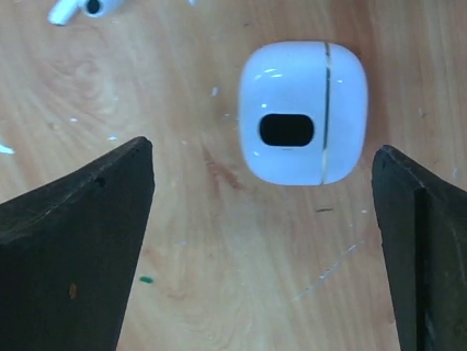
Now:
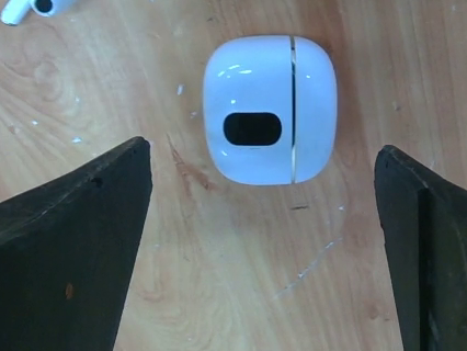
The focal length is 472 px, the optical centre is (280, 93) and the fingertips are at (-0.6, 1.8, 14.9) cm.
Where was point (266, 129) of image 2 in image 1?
[300, 131]
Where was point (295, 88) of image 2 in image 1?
[329, 92]
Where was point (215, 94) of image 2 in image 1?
[250, 97]
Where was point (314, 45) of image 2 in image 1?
[346, 51]
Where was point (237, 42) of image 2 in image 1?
[272, 47]
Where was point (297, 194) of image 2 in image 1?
[323, 196]
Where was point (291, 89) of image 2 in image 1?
[324, 93]
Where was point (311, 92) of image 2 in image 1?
[343, 97]
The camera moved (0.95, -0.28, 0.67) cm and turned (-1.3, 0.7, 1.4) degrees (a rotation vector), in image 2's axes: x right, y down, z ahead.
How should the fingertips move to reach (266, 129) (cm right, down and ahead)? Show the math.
Same point in image 1: (300, 131)
Lens distortion: small
Corrected for the turn = (300, 131) rotated by (1.3, -0.7, -1.4) degrees = (295, 120)
Shift in x = 295 - 266 = 29 px
Pixels from centre = 295 - 280 = 15 px
Depth = (focal length · move right - pixels from centre · move ahead) / shift = (472 · 0.95 - 15 · 0.67) / 29 = (448.4 - 10.05) / 29 = 438.35 / 29 = 15.1 cm
Right of the camera = (x - centre x) · depth / focal length = (266 - 280) · 15.1 / 472 = -0.4 cm
Down from the camera = (y - centre y) · depth / focal length = (129 - 93) · 15.1 / 472 = 1.2 cm
Offset = (right, down, depth) - fingertips = (-0.4, 1.2, 15.1) - (-0.6, 1.8, 14.9) = (0.2, -0.6, 0.2) cm
Between the fingers? maybe
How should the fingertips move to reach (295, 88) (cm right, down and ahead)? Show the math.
Same point in image 1: (329, 92)
Lens distortion: small
Corrected for the turn = (329, 92) rotated by (1.3, -0.7, -1.4) degrees = (323, 80)
Shift in x = 323 - 295 = 28 px
Pixels from centre = 323 - 280 = 43 px
Depth = (focal length · move right - pixels from centre · move ahead) / shift = (472 · 0.95 - 43 · 0.67) / 28 = (448.4 - 28.81) / 28 = 419.59 / 28 = 15.0 cm
Right of the camera = (x - centre x) · depth / focal length = (295 - 280) · 15.0 / 472 = 0.5 cm
Down from the camera = (y - centre y) · depth / focal length = (88 - 93) · 15.0 / 472 = -0.2 cm
Offset = (right, down, depth) - fingertips = (0.5, -0.2, 15.0) - (-0.6, 1.8, 14.9) = (1.1, -2.0, 0.1) cm
Between the fingers? no
